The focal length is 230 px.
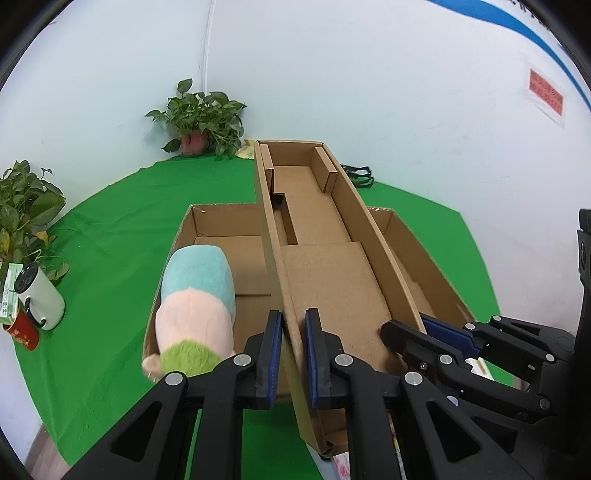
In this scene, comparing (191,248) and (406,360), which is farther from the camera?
(191,248)

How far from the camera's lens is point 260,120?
3.062 feet

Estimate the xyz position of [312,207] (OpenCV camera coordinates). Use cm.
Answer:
(1.7, -4.9, 22.5)

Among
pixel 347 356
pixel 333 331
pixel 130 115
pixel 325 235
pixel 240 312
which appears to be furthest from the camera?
pixel 130 115

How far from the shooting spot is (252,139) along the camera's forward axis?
3.301 ft

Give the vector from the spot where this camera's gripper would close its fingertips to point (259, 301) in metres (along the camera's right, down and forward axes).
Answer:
(-0.059, 0.039, 0.231)

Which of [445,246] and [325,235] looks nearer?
[325,235]

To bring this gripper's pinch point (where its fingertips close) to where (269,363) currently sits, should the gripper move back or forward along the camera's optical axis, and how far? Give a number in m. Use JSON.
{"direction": "back", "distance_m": 0.054}

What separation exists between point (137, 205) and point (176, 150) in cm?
55.7

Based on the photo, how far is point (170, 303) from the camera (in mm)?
229

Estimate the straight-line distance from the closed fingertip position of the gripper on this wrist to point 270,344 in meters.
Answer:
0.044

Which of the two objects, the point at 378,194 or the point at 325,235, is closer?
the point at 325,235

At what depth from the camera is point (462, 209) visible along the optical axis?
80.5 cm

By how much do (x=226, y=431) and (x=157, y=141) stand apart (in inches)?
47.23

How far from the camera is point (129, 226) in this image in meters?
0.494

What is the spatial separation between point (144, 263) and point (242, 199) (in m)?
0.340

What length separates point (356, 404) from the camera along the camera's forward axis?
0.055 meters

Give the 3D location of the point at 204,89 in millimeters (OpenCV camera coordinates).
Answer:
(-483, -882, 890)

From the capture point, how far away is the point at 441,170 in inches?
29.86

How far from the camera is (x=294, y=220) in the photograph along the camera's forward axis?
21.1cm

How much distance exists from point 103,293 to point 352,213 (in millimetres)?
466

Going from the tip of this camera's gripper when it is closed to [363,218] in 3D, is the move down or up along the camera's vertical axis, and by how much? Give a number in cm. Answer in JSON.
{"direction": "up", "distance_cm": 6.8}

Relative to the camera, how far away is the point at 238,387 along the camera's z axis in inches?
2.60

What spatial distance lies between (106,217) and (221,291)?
595mm

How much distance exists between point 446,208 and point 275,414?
3.211 feet

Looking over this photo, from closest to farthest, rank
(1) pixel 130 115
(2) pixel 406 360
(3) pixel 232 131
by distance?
(2) pixel 406 360
(1) pixel 130 115
(3) pixel 232 131

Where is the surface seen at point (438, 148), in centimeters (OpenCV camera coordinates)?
(57.9, -43.9, 71.0)
